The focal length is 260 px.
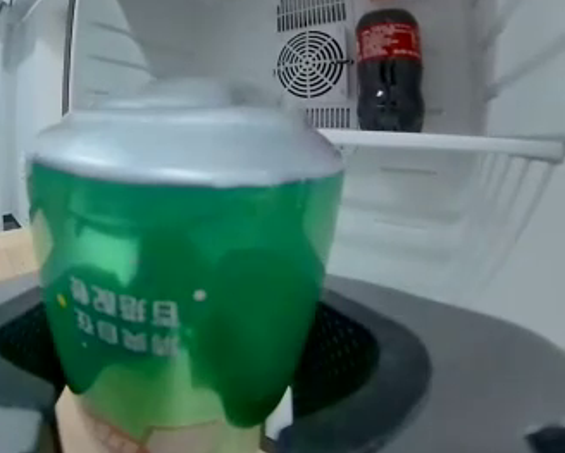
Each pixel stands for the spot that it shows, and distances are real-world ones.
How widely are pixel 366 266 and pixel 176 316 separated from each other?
30.3 cm

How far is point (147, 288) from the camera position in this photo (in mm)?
53

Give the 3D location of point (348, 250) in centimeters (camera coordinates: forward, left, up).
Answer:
(33.6, -7.9, -3.0)

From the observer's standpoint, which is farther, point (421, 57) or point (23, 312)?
point (421, 57)

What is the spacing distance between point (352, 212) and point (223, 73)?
0.255m

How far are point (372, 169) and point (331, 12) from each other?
0.606 feet

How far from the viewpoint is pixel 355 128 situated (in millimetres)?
276

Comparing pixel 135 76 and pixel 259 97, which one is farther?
pixel 259 97

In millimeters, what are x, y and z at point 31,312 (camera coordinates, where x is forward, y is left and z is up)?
(55, 68, -32)

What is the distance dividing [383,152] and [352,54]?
11.1 centimetres

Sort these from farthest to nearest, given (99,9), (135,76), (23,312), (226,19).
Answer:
(226,19), (135,76), (99,9), (23,312)

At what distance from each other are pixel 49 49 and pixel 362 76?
1.842 m

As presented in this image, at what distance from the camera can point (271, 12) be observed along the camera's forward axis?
0.269 meters

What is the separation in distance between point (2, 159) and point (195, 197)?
2.386m

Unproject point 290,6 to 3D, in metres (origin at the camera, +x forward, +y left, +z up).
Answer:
(0.258, -0.031, 0.265)

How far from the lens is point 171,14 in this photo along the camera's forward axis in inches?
9.74

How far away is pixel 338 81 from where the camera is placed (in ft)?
0.871

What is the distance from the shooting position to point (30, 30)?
0.861m

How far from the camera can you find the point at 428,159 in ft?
0.904

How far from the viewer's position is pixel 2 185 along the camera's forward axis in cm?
124.8

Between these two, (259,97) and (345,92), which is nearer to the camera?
(345,92)

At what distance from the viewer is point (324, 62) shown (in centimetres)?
26.2

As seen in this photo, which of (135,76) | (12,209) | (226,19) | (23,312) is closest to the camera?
(23,312)
